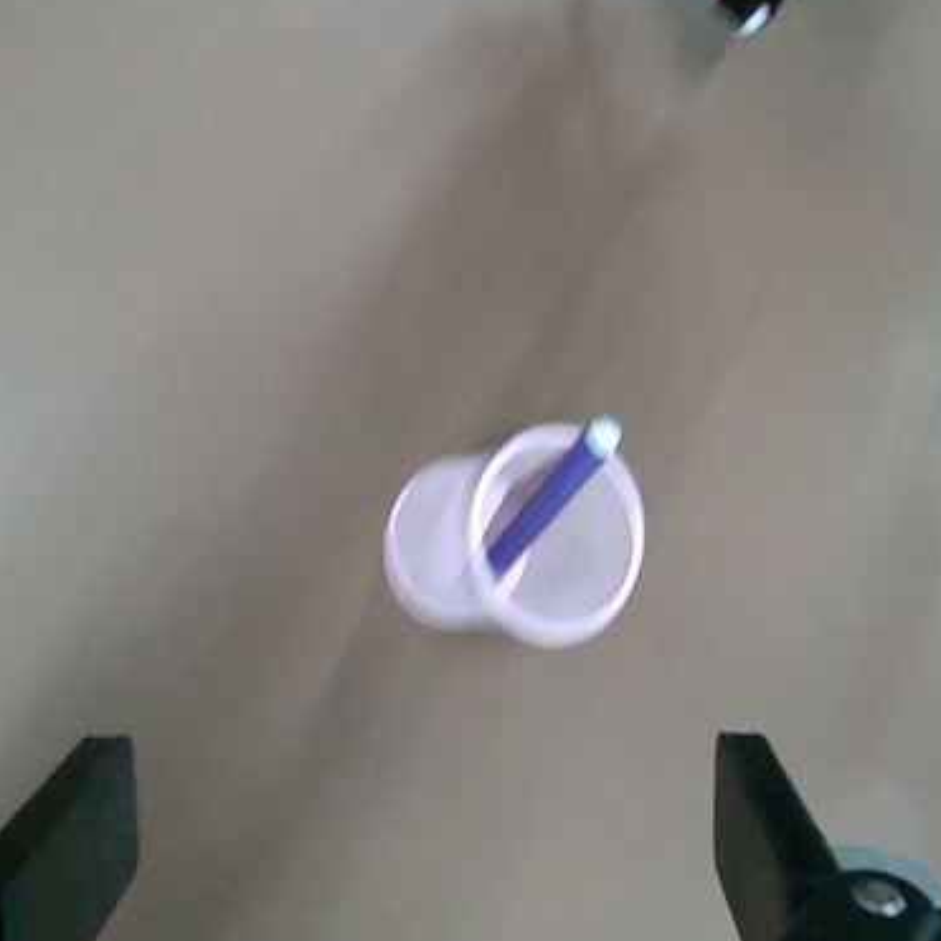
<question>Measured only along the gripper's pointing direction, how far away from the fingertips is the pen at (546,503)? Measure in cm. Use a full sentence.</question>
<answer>Projected onto the approach axis, the distance from the fingertips to the pen at (546,503) comes to 27.7 centimetres.</answer>
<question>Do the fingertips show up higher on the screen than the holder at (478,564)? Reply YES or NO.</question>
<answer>NO.</answer>
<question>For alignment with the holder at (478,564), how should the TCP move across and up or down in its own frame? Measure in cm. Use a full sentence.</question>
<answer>The in-plane displacement from the gripper axis to the holder at (478,564) amounts to 0.5 centimetres right and 3.5 centimetres down.</answer>
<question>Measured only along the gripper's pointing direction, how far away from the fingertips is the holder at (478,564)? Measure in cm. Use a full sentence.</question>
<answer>Projected onto the approach axis, the distance from the fingertips to the holder at (478,564) comes to 24.5 centimetres.</answer>
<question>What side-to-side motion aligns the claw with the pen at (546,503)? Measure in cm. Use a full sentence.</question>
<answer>The lateral move that lines the hand up with the pen at (546,503) is 3.5 centimetres right.</answer>
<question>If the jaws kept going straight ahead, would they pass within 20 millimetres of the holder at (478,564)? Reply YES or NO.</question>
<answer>NO</answer>
